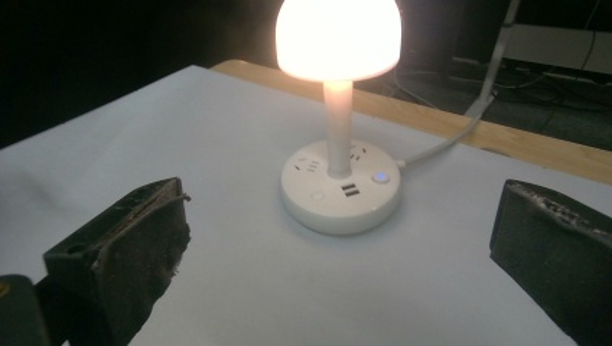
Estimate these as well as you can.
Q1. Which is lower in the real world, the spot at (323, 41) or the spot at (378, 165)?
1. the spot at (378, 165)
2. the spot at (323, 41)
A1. 1

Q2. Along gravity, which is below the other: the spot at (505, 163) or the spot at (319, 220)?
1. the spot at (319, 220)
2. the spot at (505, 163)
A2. 2

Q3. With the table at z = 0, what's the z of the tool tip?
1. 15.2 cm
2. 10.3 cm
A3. 1

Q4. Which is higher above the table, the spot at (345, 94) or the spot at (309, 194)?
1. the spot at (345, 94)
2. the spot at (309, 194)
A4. 1

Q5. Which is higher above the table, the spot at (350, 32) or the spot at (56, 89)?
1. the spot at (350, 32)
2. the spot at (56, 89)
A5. 1

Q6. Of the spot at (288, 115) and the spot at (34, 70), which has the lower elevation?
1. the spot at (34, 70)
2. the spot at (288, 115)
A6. 2

